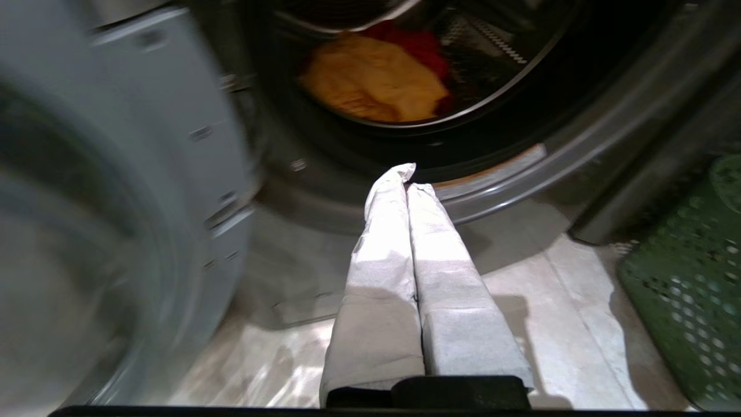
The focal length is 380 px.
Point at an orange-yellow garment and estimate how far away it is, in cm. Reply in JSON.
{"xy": [363, 76], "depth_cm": 61.5}
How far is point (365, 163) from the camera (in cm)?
40.7
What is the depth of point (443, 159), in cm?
48.9
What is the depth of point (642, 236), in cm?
73.6
